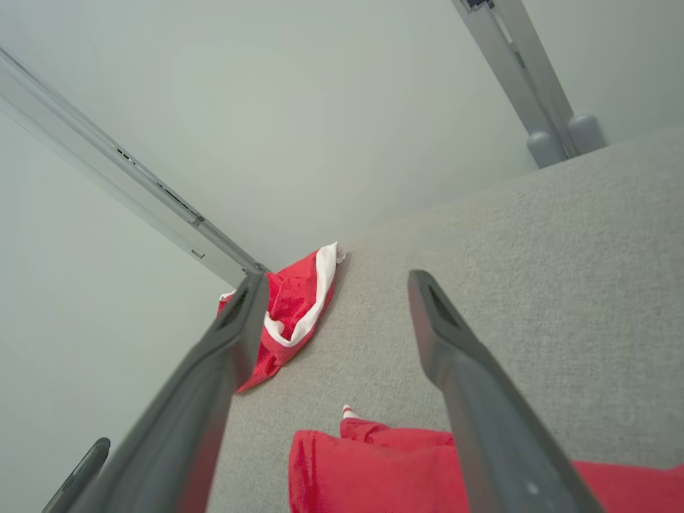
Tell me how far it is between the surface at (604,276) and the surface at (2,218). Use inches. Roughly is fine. 43 in
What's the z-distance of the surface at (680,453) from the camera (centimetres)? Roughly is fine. 15 cm
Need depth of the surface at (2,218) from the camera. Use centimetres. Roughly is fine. 76 cm
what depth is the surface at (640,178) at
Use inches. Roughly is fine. 10 in
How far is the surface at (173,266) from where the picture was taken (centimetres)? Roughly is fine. 96 cm
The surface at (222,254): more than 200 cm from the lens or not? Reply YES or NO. NO
